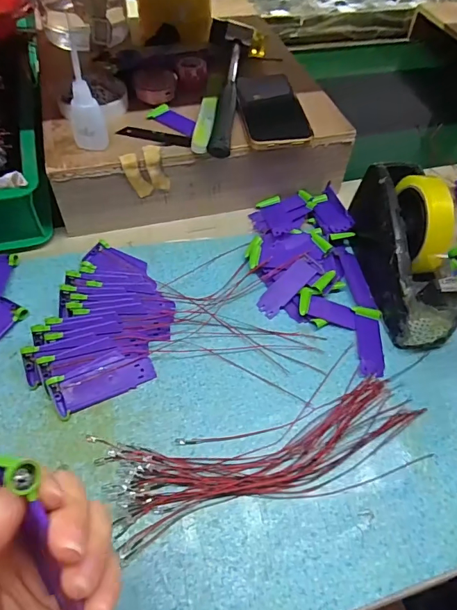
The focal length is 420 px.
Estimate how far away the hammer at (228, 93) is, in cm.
50.5
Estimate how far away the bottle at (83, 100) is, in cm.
41.0
